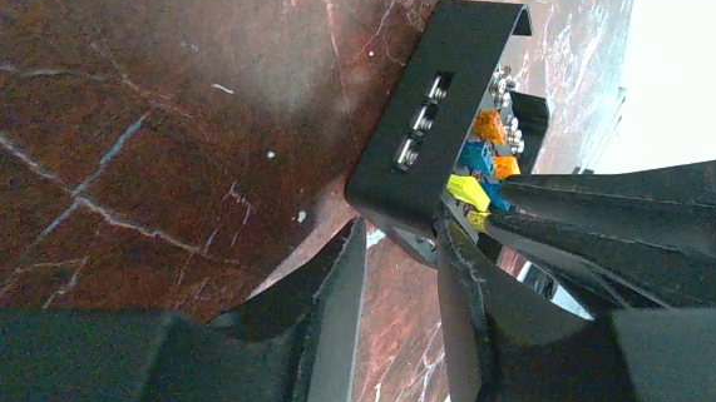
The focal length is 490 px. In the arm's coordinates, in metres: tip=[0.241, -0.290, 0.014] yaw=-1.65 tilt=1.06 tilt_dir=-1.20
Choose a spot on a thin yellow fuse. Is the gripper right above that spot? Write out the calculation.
Thin yellow fuse: at (464, 188)
Going straight down, the gripper lands at: (382, 224)
Error right in the picture ≈ 0.026 m
Error up in the picture ≈ 0.005 m
Picture right, in the arm's axes = (cos(yaw), sin(yaw)) = (cos(-1.65), sin(-1.65)) = (-0.079, -0.997)
Picture up, in the arm's axes = (-sin(yaw), cos(yaw)) = (0.997, -0.079)
Move = error right × picture right + error up × picture up = 0.026 × (-0.079, -0.997) + 0.005 × (0.997, -0.079) = (0.003, -0.026) m
Target = tip + move = (0.241, -0.290) + (0.003, -0.026) = (0.244, -0.316) m
Distance to move = √(0.003² + (-0.026)²) = 0.026 m
Lined up (within 0.02 m)? 0.026 ≥ 0.02, so no
